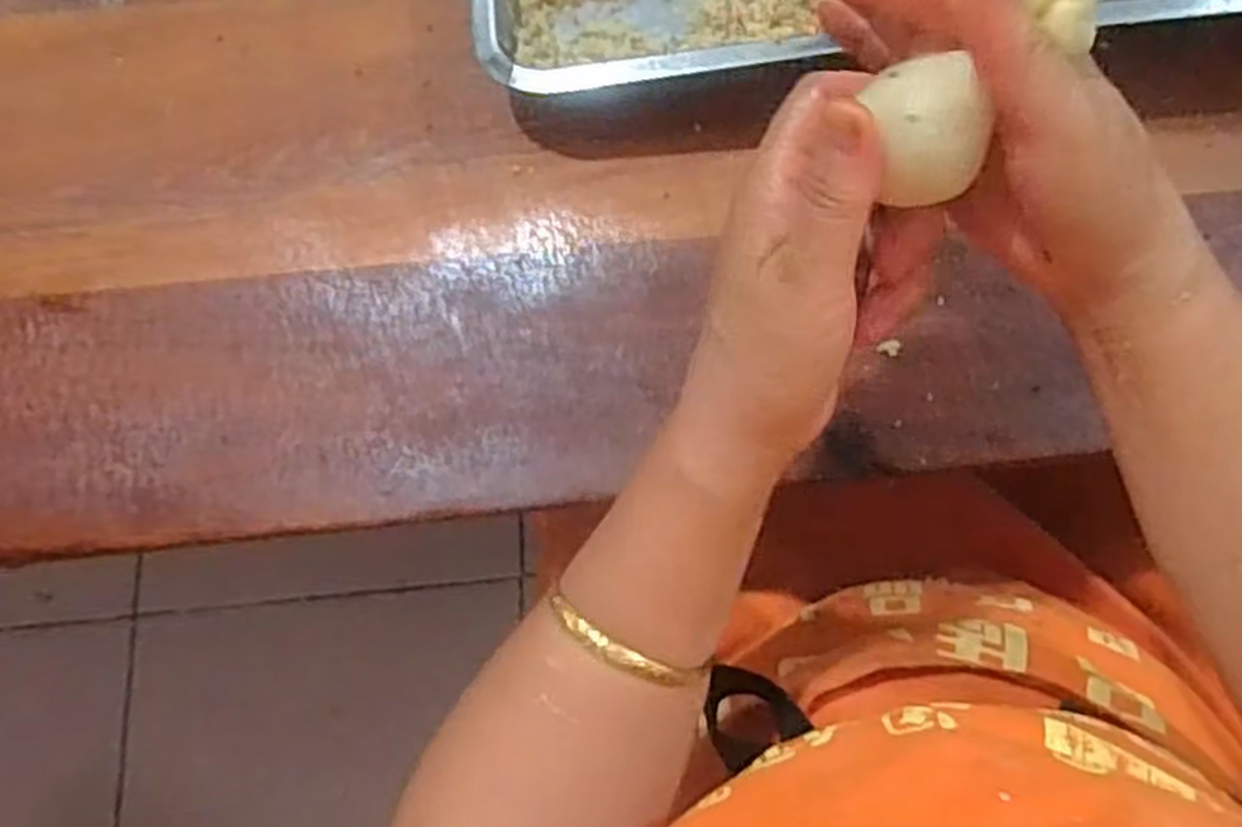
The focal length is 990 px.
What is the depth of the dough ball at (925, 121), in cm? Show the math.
Edge pixels: (923, 55), (923, 209)
Actual size ≈ 4.6 cm
Apparent size = 209 - 55 = 154 px
Distance from the camera = focal length * actual size / apparent size = 990 * 4.6 / 154 = 29.6 cm
